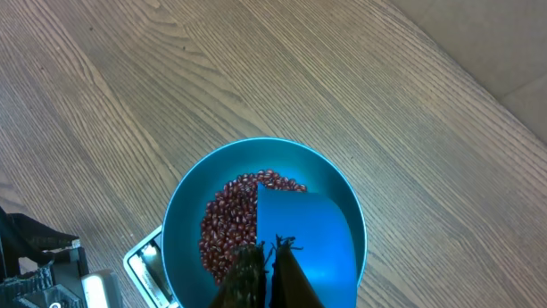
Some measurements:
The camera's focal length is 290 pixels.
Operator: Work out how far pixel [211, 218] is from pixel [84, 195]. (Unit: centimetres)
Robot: They're about 17.4 cm apart.
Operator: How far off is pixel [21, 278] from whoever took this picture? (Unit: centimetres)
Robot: 14.6 cm.
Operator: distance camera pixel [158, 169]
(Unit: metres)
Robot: It's 0.352 m away.
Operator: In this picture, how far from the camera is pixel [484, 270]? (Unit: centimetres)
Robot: About 32.5 cm.
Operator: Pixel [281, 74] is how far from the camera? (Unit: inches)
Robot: The camera is 15.0 in from pixel [281, 74].
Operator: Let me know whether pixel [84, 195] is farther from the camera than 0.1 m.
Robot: yep
